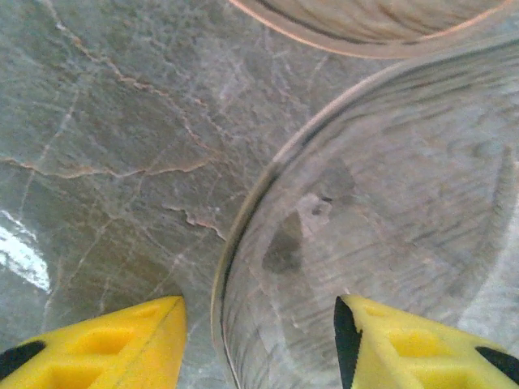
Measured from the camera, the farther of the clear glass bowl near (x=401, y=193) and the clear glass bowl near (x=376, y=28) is the clear glass bowl near (x=401, y=193).
